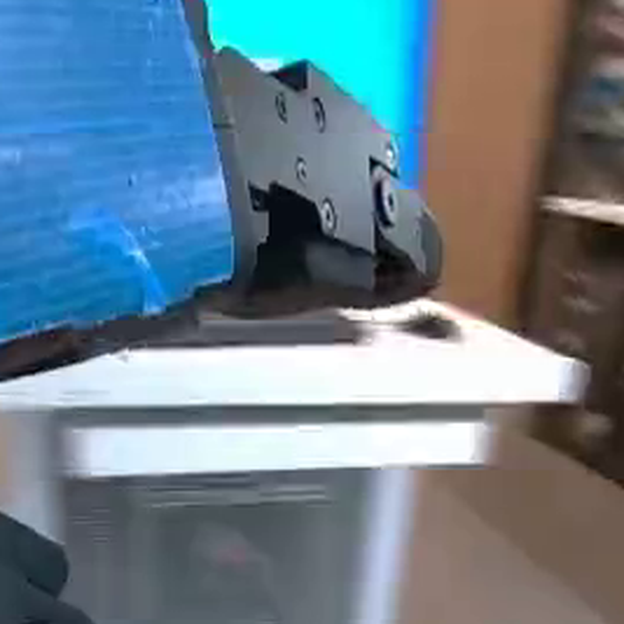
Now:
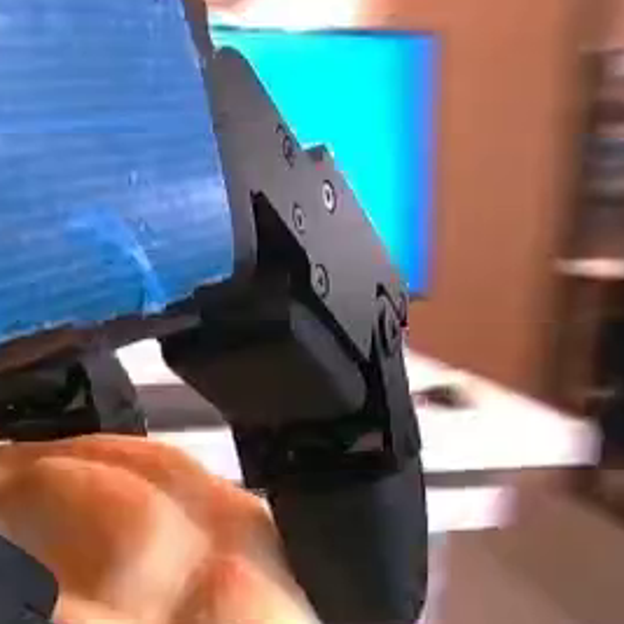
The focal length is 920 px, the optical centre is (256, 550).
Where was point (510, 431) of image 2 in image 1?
[501, 363]
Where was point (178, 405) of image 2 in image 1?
hidden
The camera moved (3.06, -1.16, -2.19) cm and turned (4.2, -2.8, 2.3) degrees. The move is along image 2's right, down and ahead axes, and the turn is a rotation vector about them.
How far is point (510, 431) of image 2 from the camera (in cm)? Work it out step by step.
In image 1: (501, 363)
Lens distortion: small
Corrected for the turn = (501, 363) rotated by (-4.2, 2.8, -2.3) degrees = (540, 420)
Disparity in x = 540 - 510 = 30 px
Pixels from centre = 540 - 256 = 284 px
Depth = (focal length * move right - pixels from centre * move ahead) / disparity = (920 * 3.06 - 284 * (-2.19)) / 30 = (2815.2 - (-621.96)) / 30 = 3437.16 / 30 = 114.6 cm
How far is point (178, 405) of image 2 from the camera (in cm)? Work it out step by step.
In image 1: hidden, so can't triangulate
Estimated depth: about 102.9 cm
